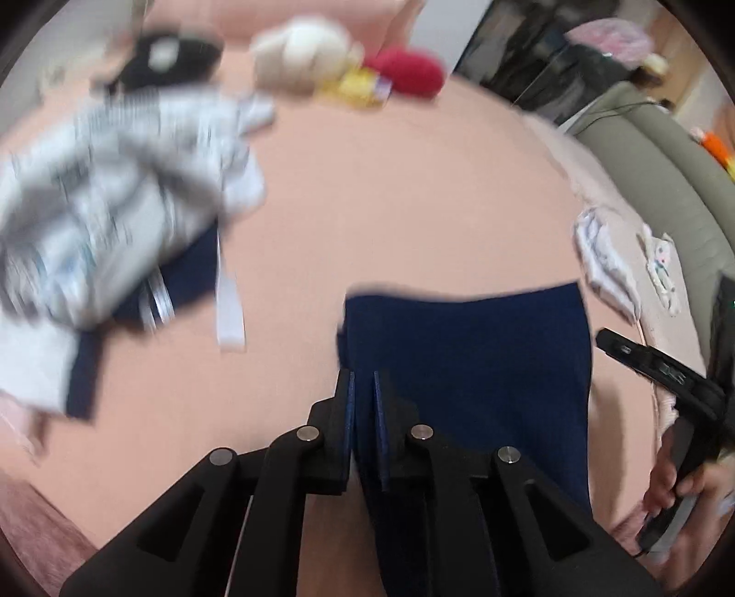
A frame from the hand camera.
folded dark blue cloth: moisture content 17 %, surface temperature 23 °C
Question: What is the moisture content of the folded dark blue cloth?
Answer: 17 %

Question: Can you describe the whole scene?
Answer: A two-jawed gripper is held over a surface covered with a peach sheet, with a folded dark cloth in front of it. A crumpled pile of light patterned fabric lies to the left, and some soft-looking items sit at the far end. On the right there is a grey-green padded piece, along with a hand holding part of another black device.

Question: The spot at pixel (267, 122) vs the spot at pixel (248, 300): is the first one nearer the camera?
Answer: No

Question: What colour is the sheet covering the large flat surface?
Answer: The sheet is a pale peach pink.

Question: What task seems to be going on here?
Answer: Someone seems to be folding or sorting laundry with grippers.

